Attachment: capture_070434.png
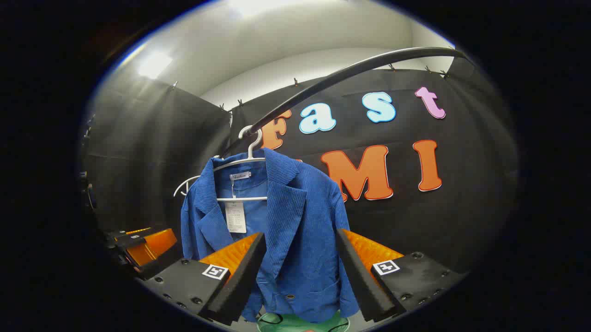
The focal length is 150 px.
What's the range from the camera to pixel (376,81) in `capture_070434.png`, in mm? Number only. 756
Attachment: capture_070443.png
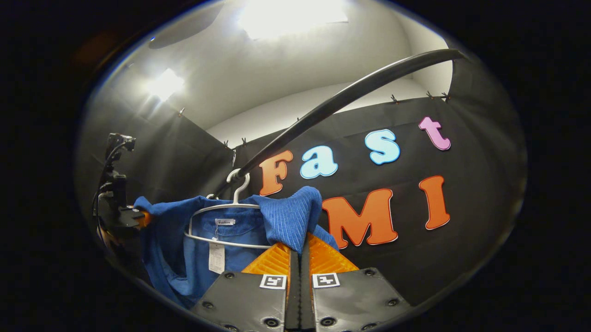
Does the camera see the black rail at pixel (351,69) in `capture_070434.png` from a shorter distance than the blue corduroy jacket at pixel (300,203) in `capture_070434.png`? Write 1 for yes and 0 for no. 1
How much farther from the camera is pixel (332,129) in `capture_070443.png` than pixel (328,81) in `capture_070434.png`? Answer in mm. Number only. 813
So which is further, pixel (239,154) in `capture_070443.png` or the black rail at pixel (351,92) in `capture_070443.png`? pixel (239,154) in `capture_070443.png`
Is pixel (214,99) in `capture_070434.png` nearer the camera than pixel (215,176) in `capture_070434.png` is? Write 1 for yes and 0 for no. 0
